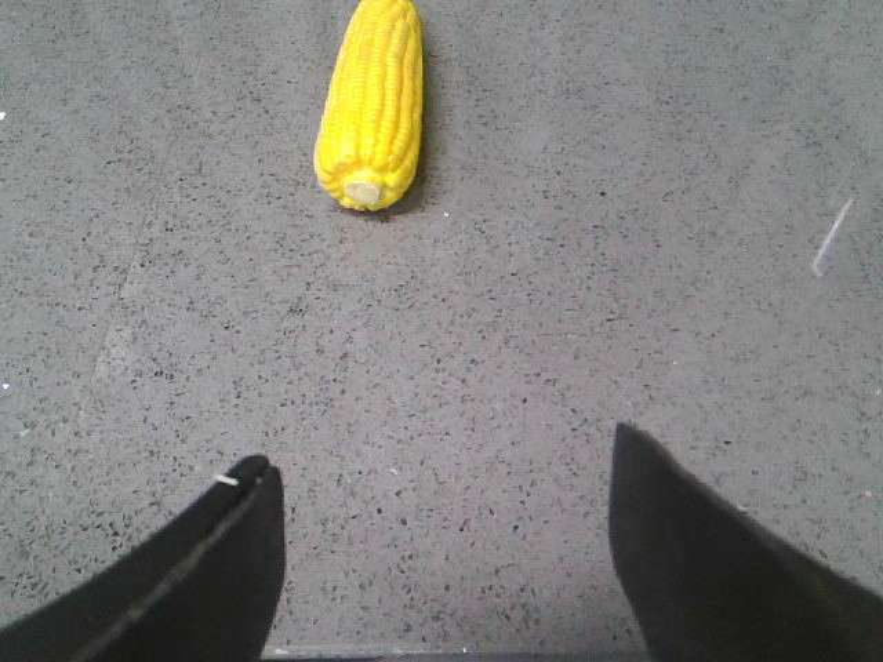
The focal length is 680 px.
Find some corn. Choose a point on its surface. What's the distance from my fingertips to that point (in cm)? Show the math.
Where the fingertips would meet: at (454, 501), depth ≈ 11.7 cm
Corn: at (369, 134), depth ≈ 32.3 cm
Forward = object depth − fingertip depth = 32.3 − 11.7 = 20.6 cm
Right of the fingertips ≈ -3.5 cm
Down from the fingertips ≈ -11.8 cm
Total distance = √(forward² + right² + down²) = √(20.6² + (-3.5)² + (-11.8)²) = 24.0 cm
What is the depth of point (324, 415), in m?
0.285
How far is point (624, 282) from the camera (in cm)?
32.3
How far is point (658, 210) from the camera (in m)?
0.351
